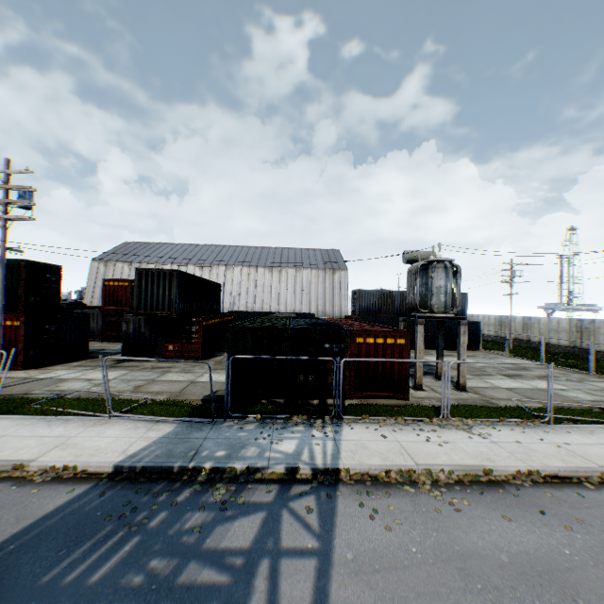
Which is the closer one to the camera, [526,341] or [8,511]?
[8,511]

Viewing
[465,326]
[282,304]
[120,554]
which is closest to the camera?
[120,554]

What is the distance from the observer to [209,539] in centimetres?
526

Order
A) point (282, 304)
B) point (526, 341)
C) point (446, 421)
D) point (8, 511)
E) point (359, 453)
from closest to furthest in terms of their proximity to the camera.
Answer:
1. point (8, 511)
2. point (359, 453)
3. point (446, 421)
4. point (526, 341)
5. point (282, 304)

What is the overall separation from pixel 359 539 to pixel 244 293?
52039 mm

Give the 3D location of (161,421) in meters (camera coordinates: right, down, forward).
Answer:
(-4.60, 3.92, 9.91)

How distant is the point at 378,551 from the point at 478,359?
2425cm

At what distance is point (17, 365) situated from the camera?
1622 cm

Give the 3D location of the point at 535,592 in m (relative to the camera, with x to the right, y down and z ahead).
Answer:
(3.44, 4.28, 4.45)

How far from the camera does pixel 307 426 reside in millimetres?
9891

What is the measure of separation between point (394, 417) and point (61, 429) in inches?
412

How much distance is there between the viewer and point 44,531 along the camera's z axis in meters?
5.31

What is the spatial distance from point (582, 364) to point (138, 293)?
108ft

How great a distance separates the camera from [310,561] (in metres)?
4.88

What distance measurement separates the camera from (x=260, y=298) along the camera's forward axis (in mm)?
55688

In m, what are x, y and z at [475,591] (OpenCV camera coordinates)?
(2.54, 4.25, 4.43)

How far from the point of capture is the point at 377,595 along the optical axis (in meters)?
4.33

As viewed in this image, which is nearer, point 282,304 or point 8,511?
point 8,511

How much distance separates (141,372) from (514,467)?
16949 mm

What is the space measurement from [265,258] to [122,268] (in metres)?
26.6

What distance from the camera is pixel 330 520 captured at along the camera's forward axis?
5820 mm

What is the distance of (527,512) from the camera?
622cm

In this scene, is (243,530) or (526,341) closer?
(243,530)
